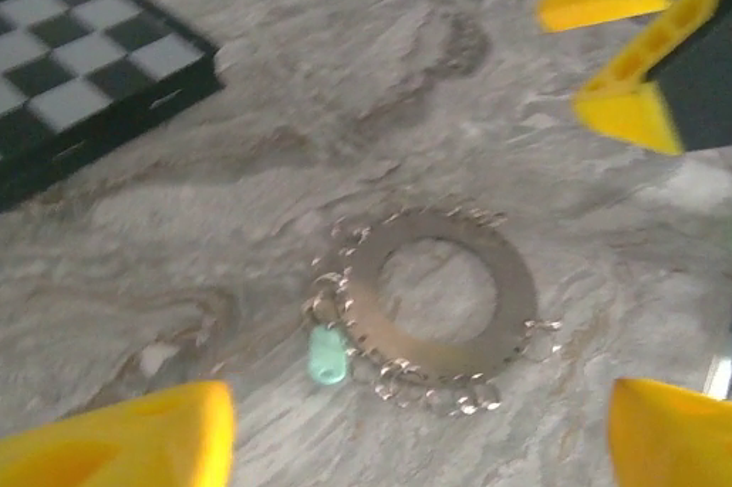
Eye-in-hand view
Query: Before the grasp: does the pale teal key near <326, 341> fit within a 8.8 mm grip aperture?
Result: No.
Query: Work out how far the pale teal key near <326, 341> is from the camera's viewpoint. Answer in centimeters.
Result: 33.9
